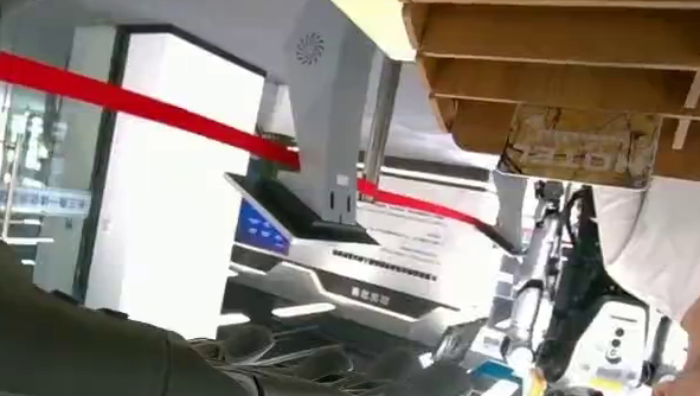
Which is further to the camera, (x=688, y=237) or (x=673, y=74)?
(x=688, y=237)

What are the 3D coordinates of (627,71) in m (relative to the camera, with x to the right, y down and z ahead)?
(0.114, -0.052, 0.218)

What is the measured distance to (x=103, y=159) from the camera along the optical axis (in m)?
3.265

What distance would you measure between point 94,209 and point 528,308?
2705 mm

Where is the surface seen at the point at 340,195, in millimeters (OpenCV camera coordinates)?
(-29, -7, 1485)

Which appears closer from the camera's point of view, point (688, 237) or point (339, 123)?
point (688, 237)

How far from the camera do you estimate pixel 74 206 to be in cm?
320.5

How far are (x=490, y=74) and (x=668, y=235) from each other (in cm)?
82.6

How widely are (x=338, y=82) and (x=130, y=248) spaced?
2.195 meters

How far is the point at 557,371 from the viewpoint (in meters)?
1.927

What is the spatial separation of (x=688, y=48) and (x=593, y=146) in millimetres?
46

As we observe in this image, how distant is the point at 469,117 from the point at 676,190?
2.548 feet

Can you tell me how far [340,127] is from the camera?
4.814 feet

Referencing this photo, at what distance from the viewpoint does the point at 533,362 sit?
2.003 m

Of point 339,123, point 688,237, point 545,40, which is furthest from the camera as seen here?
point 339,123

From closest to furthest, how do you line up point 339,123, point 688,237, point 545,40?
point 545,40 < point 688,237 < point 339,123

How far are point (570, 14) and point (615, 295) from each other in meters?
1.982

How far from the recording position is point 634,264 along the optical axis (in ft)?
3.091

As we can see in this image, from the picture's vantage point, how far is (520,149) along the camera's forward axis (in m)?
0.222

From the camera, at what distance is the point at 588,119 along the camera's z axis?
217 mm

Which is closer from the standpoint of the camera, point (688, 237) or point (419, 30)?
point (419, 30)

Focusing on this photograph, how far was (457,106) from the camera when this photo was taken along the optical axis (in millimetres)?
273

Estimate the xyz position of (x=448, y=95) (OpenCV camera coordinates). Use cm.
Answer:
(4.6, -4.8, 24.6)
